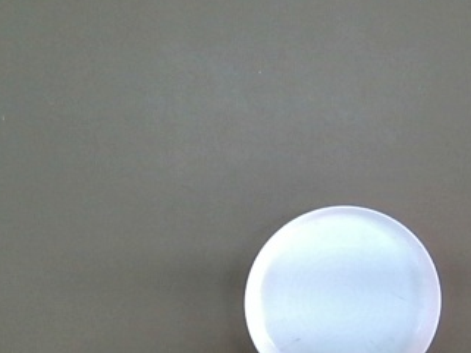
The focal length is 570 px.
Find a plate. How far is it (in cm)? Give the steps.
Pixel: (341, 289)
Endpoints: (245, 302), (440, 302)
Size in pixels = 440 − 245 = 195 px
Physical size ≈ 18.4 cm
Distance from the camera = focal length × physical size ÷ size in pixels = 570 × 18.4 ÷ 195 = 53.8 cm
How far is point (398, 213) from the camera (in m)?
0.537
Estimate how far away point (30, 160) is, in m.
0.524
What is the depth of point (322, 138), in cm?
52.5
